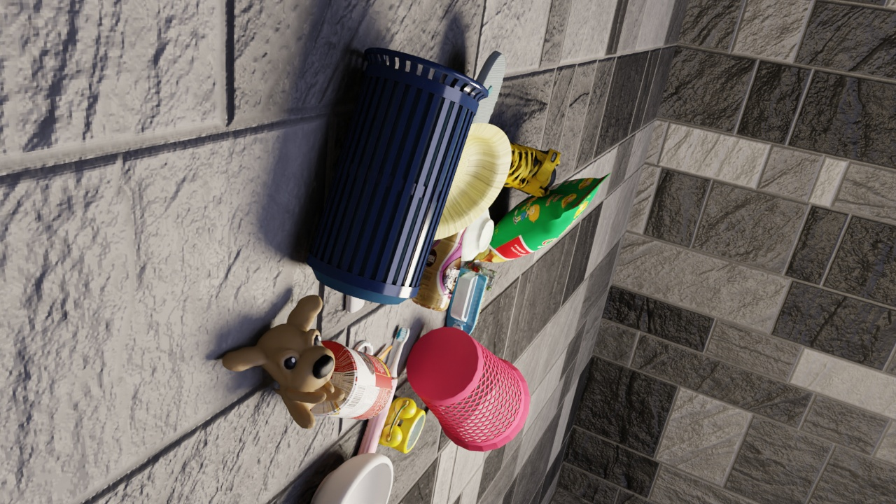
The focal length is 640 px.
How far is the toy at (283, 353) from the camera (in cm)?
69.0
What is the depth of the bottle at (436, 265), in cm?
99.3
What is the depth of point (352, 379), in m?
0.751
